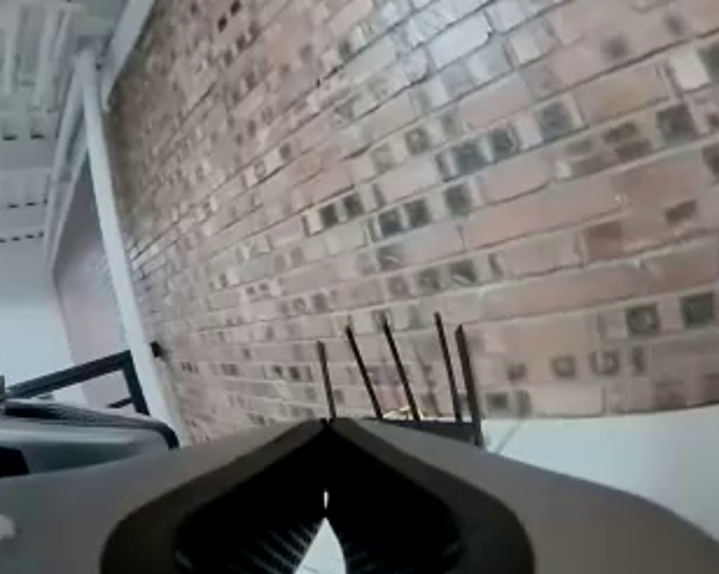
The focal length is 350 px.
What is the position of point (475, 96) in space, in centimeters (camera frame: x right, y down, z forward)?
(18.6, -29.5, 49.5)

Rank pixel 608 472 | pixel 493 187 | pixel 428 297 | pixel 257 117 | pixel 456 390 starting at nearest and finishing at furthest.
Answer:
pixel 608 472, pixel 493 187, pixel 456 390, pixel 428 297, pixel 257 117

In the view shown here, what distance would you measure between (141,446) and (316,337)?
752 millimetres

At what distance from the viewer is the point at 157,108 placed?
44.94 inches

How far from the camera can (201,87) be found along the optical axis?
930 millimetres

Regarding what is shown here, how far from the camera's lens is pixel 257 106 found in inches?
31.29

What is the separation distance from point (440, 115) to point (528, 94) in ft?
0.48

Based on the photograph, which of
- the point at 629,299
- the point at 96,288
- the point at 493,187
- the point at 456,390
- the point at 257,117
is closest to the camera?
the point at 629,299

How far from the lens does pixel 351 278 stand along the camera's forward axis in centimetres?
74.4

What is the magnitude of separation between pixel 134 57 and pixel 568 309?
186.2 centimetres

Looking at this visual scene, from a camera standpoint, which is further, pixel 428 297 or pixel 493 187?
pixel 428 297

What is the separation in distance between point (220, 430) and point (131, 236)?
106.4 centimetres

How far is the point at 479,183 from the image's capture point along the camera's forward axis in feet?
1.75

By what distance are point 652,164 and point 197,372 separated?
5.123ft

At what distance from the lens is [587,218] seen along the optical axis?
449 mm

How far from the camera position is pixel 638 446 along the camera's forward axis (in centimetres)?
39.4

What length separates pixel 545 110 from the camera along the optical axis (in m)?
0.44

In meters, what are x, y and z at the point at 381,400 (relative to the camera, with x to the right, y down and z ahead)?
(0.050, 0.253, 0.776)

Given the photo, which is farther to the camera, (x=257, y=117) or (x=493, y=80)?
(x=257, y=117)

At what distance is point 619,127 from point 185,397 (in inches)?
72.34

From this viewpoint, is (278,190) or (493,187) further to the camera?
(278,190)

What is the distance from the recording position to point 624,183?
0.41 meters

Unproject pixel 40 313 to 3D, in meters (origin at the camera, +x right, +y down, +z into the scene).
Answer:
(-4.357, 0.473, 3.805)
